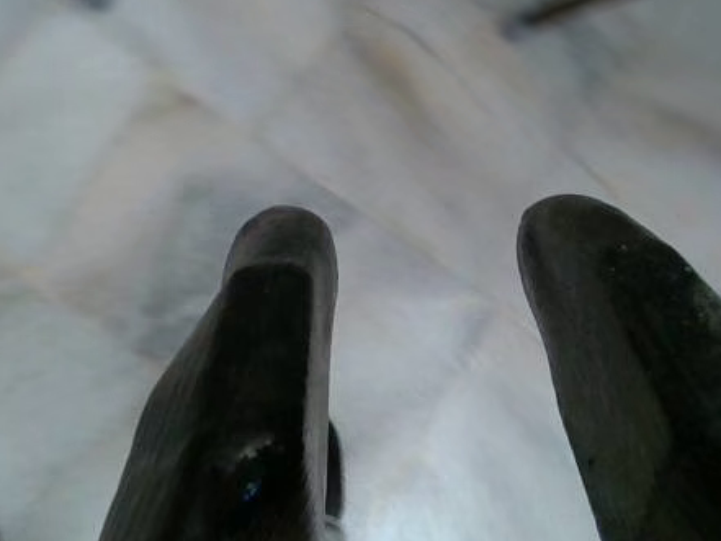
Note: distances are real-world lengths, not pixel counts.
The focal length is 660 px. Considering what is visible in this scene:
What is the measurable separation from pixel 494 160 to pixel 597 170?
0.14 m

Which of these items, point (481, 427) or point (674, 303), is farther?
point (481, 427)

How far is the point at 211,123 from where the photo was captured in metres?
0.69

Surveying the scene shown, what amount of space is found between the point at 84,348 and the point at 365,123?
375 millimetres

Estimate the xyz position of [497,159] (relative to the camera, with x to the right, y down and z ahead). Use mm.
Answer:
(153, -125, 725)

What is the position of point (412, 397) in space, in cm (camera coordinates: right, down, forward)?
(5.2, 12.9, 66.8)

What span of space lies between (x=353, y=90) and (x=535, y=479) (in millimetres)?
456

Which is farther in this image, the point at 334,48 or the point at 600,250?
the point at 334,48

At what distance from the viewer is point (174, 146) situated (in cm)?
67.7

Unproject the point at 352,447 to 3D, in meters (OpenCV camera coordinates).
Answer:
(-0.009, 0.175, 0.653)

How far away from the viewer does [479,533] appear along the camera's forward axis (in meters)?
0.66

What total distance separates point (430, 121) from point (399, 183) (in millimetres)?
86

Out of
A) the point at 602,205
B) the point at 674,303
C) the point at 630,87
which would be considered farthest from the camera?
the point at 630,87

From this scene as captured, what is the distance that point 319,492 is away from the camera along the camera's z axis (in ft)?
0.24

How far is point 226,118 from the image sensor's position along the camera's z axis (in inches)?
27.29

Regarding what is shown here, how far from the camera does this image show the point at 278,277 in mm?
68

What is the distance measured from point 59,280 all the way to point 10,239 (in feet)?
0.22

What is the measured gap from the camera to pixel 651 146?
31.73 inches

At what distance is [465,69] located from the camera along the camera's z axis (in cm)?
75.5

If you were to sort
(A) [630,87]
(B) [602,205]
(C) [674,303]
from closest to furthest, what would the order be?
(C) [674,303] → (B) [602,205] → (A) [630,87]

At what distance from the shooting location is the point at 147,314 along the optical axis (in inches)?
25.43

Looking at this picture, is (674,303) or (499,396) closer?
(674,303)

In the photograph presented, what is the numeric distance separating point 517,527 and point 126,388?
41.1 centimetres
